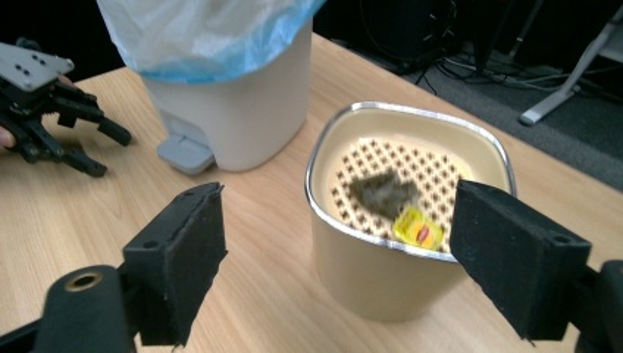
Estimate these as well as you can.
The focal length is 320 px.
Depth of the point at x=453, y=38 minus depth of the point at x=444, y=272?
With the point at x=444, y=272 set to zero depth, the point at x=453, y=38 sits at 174.4 cm.
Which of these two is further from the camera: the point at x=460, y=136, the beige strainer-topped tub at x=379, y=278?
For the point at x=460, y=136 versus the beige strainer-topped tub at x=379, y=278, the deeper object is the point at x=460, y=136.
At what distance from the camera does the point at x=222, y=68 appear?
Relative to the camera, the point at x=222, y=68 sits at a depth of 26.2 cm.
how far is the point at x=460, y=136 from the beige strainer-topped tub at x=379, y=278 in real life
The Euclidean distance from the beige strainer-topped tub at x=379, y=278 to the point at x=460, y=136 measures 14.2 cm.
